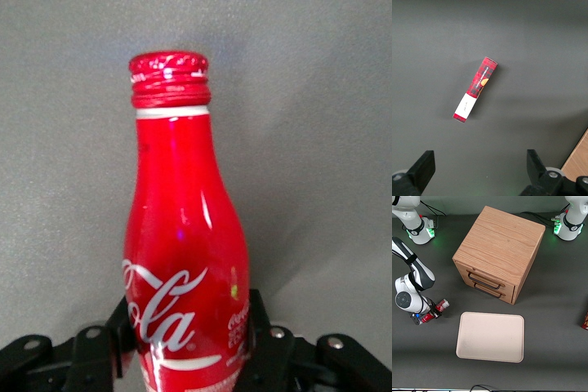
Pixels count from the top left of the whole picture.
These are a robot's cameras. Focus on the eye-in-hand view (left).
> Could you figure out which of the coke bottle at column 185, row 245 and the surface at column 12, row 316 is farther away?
The surface at column 12, row 316
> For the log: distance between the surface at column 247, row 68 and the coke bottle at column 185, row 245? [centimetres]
~8.2 cm
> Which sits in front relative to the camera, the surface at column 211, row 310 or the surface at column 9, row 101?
The surface at column 211, row 310
